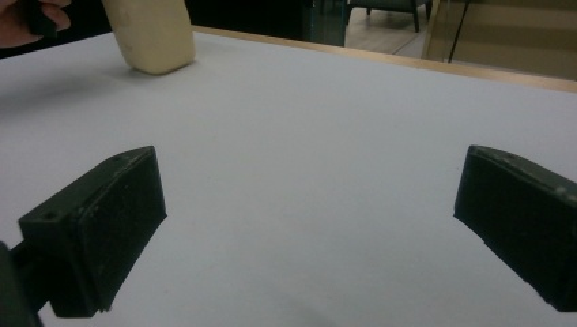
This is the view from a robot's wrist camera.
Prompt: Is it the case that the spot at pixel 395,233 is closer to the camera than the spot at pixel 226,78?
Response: yes

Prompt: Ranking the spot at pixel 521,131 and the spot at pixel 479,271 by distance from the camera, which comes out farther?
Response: the spot at pixel 521,131

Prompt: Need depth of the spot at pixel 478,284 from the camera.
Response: 15.1 cm

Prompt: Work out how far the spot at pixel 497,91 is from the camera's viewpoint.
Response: 32.4 cm

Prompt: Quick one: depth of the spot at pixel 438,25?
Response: 134.3 cm

